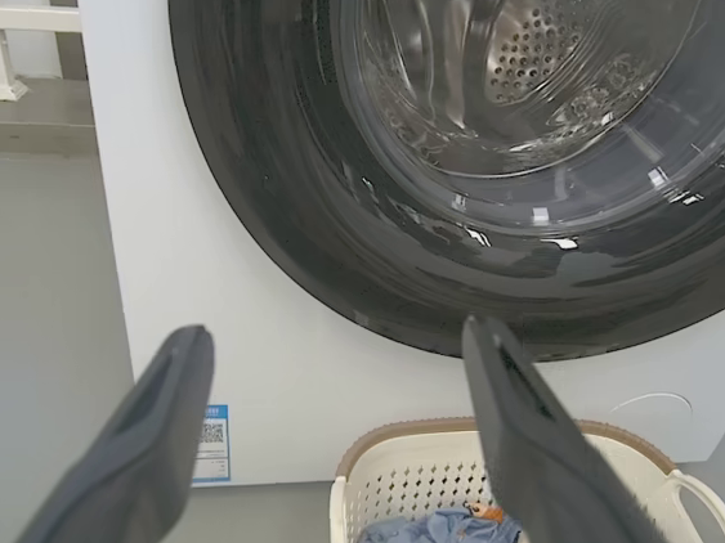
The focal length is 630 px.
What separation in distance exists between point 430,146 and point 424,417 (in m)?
0.252

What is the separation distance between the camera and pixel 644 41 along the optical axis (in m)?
0.436

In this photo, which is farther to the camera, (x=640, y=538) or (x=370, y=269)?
(x=370, y=269)

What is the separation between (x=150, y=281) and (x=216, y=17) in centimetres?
20.1

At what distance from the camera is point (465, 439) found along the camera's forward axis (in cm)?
55.2

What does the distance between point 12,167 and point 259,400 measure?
869 millimetres

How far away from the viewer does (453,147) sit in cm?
46.3

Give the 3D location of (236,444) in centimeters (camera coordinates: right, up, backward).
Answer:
(-10.9, -15.1, -56.6)

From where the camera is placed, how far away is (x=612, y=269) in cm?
46.4

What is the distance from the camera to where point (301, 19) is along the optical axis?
36.1 centimetres

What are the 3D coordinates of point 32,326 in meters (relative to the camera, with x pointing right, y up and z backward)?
(-0.410, -0.069, -0.795)

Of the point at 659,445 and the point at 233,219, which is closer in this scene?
the point at 233,219

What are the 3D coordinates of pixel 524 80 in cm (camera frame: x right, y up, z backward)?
(11.6, 13.6, -44.7)

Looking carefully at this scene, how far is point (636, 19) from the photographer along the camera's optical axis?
16.74 inches

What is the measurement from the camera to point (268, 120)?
37.5cm

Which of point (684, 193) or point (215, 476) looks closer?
point (684, 193)

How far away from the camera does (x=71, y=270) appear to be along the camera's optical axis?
0.891 m

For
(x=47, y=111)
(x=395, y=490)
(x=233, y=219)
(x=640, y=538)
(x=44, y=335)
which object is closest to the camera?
(x=640, y=538)

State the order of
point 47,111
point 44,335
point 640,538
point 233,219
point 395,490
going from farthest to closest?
point 47,111 > point 44,335 > point 395,490 > point 233,219 > point 640,538

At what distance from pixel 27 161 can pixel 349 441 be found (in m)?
0.913

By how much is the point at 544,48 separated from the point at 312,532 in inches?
18.13

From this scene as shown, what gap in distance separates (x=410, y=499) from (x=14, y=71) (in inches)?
43.69

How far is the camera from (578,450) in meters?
0.082
